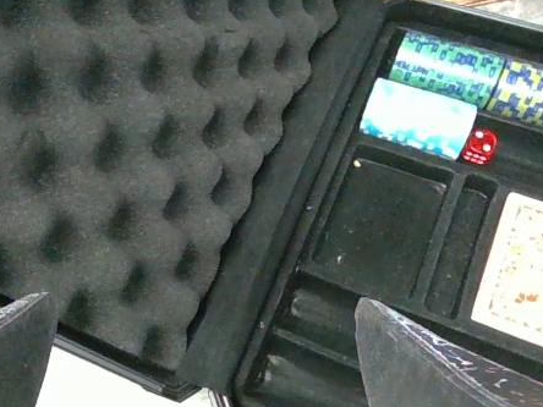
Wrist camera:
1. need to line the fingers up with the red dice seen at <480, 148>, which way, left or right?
right
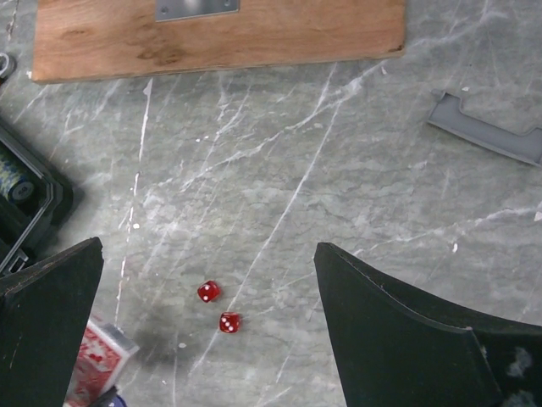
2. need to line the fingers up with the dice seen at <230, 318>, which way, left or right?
right
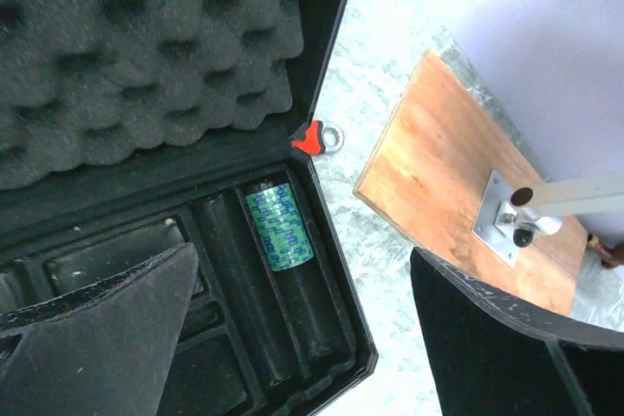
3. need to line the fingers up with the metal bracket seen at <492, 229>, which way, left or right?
right
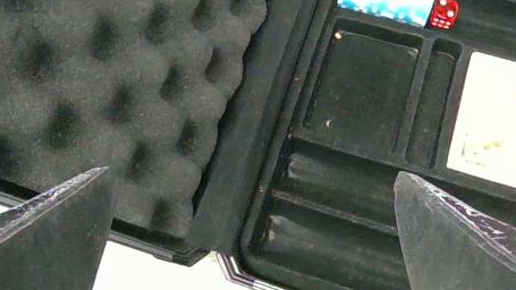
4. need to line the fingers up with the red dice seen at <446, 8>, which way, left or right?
right
